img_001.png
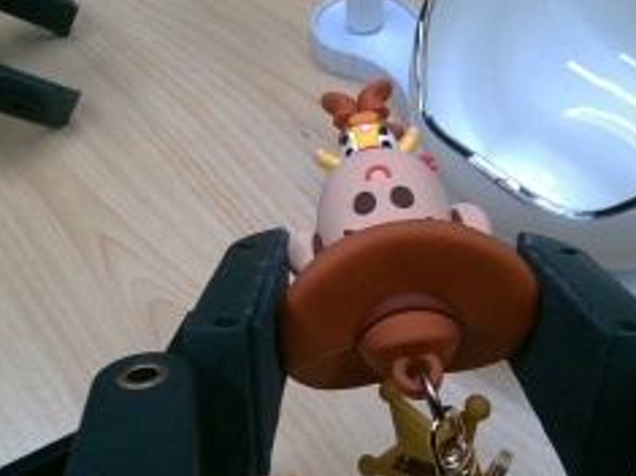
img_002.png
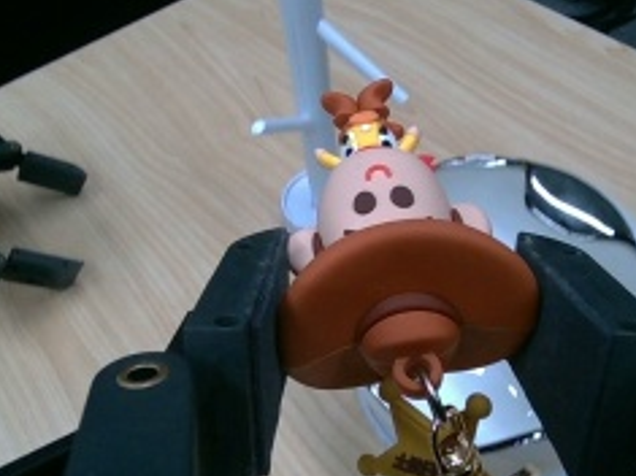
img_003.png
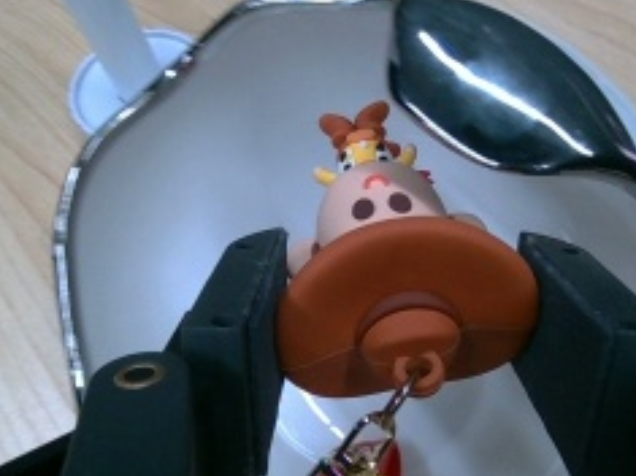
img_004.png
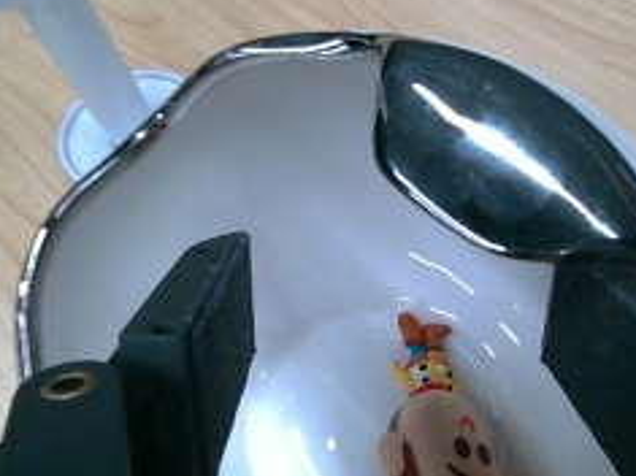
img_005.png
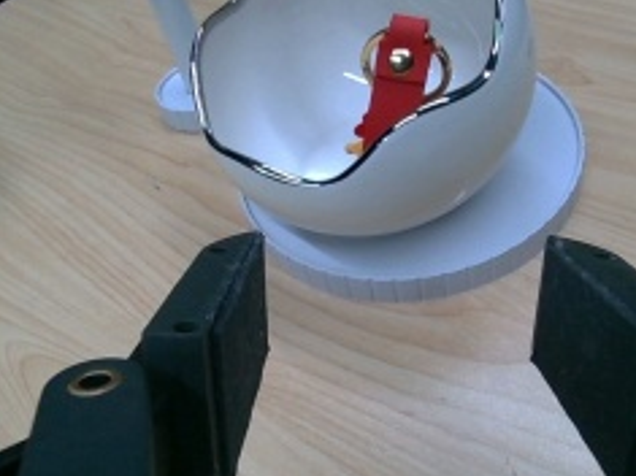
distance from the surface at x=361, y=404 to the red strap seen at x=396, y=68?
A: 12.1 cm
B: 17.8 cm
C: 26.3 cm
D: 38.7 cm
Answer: A
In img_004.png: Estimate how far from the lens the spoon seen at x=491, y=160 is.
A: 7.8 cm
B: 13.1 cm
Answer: A
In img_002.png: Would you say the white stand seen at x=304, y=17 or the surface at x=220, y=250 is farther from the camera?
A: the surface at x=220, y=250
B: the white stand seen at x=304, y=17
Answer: A
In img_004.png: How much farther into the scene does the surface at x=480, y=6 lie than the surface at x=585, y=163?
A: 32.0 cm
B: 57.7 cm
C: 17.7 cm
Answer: C
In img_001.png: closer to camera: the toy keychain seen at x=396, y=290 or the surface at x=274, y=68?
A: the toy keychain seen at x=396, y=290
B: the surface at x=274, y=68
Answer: A
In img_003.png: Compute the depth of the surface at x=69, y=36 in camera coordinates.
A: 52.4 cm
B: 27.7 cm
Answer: B
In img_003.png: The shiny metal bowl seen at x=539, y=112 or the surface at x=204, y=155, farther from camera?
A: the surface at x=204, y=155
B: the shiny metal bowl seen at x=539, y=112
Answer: A
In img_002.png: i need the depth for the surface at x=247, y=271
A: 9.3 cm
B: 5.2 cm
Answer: A
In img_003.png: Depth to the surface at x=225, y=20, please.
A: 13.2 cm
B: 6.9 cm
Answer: A
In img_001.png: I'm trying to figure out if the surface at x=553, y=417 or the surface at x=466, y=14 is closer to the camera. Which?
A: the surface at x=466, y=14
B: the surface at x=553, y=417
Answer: B
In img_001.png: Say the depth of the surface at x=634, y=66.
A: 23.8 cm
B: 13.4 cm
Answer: A
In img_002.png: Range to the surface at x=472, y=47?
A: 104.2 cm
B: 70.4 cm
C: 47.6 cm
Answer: C
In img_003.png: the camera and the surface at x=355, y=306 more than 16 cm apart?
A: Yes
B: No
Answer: B
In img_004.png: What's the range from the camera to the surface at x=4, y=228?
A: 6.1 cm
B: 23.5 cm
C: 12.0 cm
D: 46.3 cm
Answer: B
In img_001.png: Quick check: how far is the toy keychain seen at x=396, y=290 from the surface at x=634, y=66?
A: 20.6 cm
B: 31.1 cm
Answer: A
